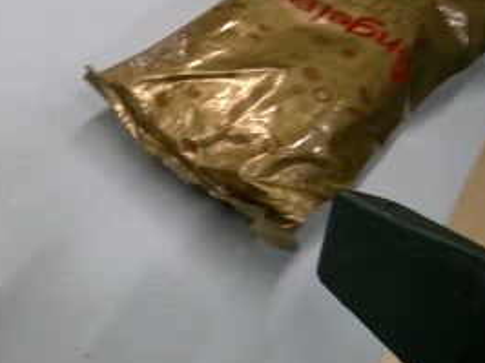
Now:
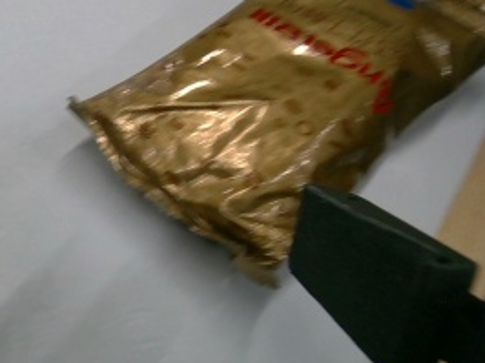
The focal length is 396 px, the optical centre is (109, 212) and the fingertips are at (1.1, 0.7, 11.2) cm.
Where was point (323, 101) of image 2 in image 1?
[341, 68]
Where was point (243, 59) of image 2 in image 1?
[259, 29]
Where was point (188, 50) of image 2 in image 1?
[203, 21]
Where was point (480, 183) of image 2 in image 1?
out of view
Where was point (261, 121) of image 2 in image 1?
[278, 88]
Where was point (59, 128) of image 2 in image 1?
[76, 98]
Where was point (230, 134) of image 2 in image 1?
[247, 101]
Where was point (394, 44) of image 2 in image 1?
[412, 13]
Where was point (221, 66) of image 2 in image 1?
[237, 36]
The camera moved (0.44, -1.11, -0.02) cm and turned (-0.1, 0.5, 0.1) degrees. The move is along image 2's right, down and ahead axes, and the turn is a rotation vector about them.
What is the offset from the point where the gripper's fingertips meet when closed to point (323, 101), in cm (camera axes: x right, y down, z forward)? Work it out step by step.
Match in image 1: (341, 68)
Lens distortion: small
Corrected for the turn = (341, 68) rotated by (0.1, -0.5, -0.1) degrees = (336, 68)
Parallax in y = 68 − 101 = -33 px
Pixels from centre = 68 − 212 = -144 px
Depth = (focal length × move down − pixels from centre × move ahead) / parallax = (396 × (-1.11) − (-144) × (-0.02)) / (-33) = (-439.56 − 2.88) / (-33) = -442.44 / (-33) = 13.4 cm
Right of the camera = (x − centre x) × depth / focal length = (323 − 109) × 13.4 / 396 = 7.2 cm
Down from the camera = (y − centre y) × depth / focal length = (101 − 212) × 13.4 / 396 = -3.8 cm
Offset = (right, down, depth) − fingertips = (7.2, -3.8, 13.4) − (1.1, 0.7, 11.2) = (6.1, -4.5, 2.2) cm
Is that point where the fingertips would close? no
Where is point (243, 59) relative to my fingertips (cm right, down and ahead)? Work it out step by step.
Match in image 1: (259, 29)
Lens distortion: small
Corrected for the turn = (259, 29) rotated by (0.1, -0.5, -0.1) degrees = (255, 29)
Parallax in y = 29 − 59 = -30 px
Pixels from centre = 29 − 212 = -183 px
Depth = (focal length × move down − pixels from centre × move ahead) / parallax = (396 × (-1.11) − (-183) × (-0.02)) / (-30) = (-439.56 − 3.66) / (-30) = -443.22 / (-30) = 14.8 cm
Right of the camera = (x − centre x) × depth / focal length = (243 − 109) × 14.8 / 396 = 5.0 cm
Down from the camera = (y − centre y) × depth / focal length = (59 − 212) × 14.8 / 396 = -5.7 cm
Offset = (right, down, depth) − fingertips = (5.0, -5.7, 14.8) − (1.1, 0.7, 11.2) = (3.9, -6.4, 3.6) cm
Is that point where the fingertips would close? no
